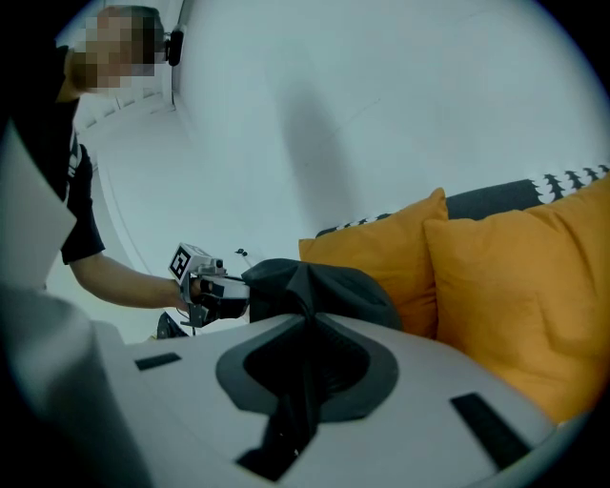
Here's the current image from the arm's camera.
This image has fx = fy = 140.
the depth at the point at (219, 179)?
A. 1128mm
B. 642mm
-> A
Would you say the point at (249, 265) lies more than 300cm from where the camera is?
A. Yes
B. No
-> B
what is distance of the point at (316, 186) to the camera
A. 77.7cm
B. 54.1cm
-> B
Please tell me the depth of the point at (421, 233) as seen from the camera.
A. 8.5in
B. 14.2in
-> A
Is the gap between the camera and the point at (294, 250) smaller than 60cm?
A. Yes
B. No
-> B
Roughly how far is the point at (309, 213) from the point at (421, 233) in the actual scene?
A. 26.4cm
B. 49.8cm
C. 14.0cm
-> B
